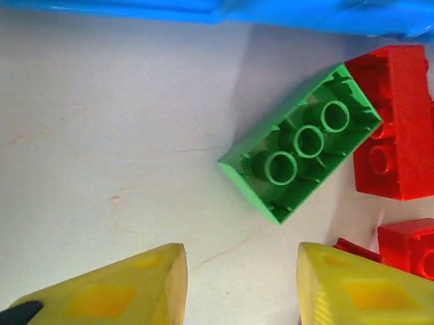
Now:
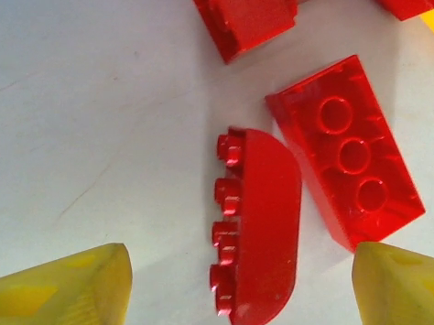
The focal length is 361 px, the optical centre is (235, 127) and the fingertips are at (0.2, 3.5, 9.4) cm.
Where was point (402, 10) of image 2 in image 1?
out of view
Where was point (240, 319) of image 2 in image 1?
out of view
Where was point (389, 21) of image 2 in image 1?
out of view
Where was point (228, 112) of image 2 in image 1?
[346, 226]
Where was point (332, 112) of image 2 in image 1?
[431, 260]
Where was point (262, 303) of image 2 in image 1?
out of view
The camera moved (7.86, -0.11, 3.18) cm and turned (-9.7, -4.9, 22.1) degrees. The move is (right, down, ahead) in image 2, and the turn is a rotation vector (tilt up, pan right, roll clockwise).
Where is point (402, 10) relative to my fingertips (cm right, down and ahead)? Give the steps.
Match in image 1: out of view, so can't triangulate
Depth by eye: about 13.9 cm
Right of the camera = (x - centre x) * depth / focal length = (402 - 235) * 13.9 / 361 = 6.4 cm
Down from the camera = (y - centre y) * depth / focal length = (10 - 127) * 13.9 / 361 = -4.5 cm
From the fingertips = (right, down, depth) - fingertips = (6.4, -4.5, 13.9) - (0.2, 3.5, 9.4) = (6.2, -8.0, 4.5) cm
Would the fingertips close on that exact spot? no
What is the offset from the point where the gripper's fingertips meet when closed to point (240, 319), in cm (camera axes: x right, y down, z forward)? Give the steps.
Match in image 1: out of view, so can't triangulate
Depth by eye: about 10.9 cm
Right of the camera = (x - centre x) * depth / focal length = (240 - 235) * 10.9 / 361 = 0.2 cm
Down from the camera = (y - centre y) * depth / focal length = (319 - 127) * 10.9 / 361 = 5.8 cm
From the fingertips = (right, down, depth) - fingertips = (0.2, 5.8, 10.9) - (0.2, 3.5, 9.4) = (0.0, 2.3, 1.5) cm
Would the fingertips close on that exact spot? no
